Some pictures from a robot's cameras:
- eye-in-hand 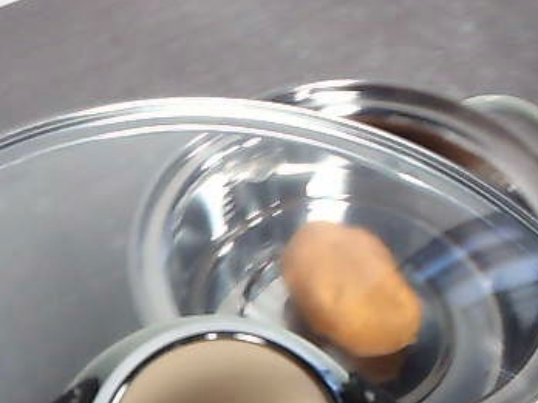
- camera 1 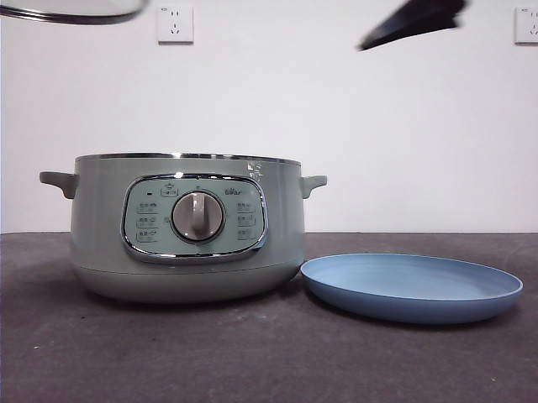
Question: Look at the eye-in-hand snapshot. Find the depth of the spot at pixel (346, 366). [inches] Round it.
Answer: around 11 inches

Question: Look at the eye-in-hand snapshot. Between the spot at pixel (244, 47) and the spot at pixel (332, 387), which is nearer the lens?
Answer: the spot at pixel (332, 387)

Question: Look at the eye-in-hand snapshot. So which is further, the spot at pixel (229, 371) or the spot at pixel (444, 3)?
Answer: the spot at pixel (444, 3)

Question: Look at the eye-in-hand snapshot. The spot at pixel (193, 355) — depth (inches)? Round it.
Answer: around 4 inches

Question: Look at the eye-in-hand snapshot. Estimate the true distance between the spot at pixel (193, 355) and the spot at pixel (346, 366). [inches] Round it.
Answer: around 7 inches

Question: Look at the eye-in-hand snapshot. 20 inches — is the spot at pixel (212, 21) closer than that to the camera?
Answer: no

